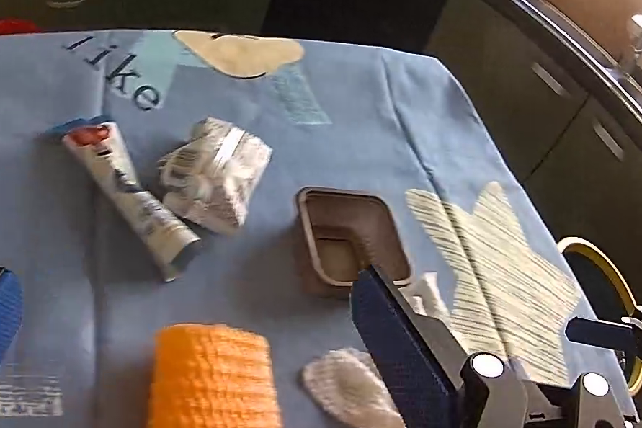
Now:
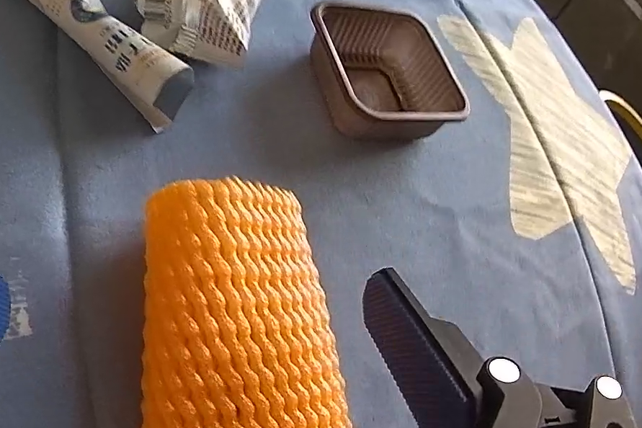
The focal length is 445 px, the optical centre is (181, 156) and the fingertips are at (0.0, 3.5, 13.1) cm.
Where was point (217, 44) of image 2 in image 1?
[220, 217]
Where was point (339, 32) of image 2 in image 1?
[317, 210]
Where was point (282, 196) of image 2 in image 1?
[257, 339]
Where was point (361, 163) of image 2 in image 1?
[321, 317]
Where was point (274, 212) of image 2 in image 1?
[250, 350]
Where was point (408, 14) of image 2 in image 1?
[375, 197]
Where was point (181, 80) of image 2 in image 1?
[192, 247]
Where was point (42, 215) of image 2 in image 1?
[76, 331]
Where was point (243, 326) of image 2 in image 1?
[218, 424]
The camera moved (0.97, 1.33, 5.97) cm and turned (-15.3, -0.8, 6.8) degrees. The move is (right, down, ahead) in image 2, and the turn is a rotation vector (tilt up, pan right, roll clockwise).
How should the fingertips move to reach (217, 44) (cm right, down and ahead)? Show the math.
In image 1: (220, 217)
Lens distortion: too large to triangulate
Estimated depth ≈ 18.2 cm
Right of the camera = (x − centre x) × depth ÷ focal length = (217 − 181) × 18.2 ÷ 445 = 1.5 cm
Down from the camera = (y − centre y) × depth ÷ focal length = (44 − 156) × 18.2 ÷ 445 = -4.6 cm
From the fingertips = (right, down, depth) − fingertips = (1.5, -4.6, 18.2) − (0.0, 3.5, 13.1) = (1.5, -8.1, 5.1) cm
Between the fingers? no
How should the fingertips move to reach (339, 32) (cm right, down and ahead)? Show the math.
In image 1: (317, 210)
Lens distortion: too large to triangulate
Estimated depth ≈ 19.9 cm
Right of the camera ≈ 7.6 cm
Down from the camera ≈ -6.0 cm
From the fingertips = (right, down, depth) − fingertips = (7.6, -6.0, 19.9) − (0.0, 3.5, 13.1) = (7.6, -9.5, 6.8) cm
Between the fingers? no
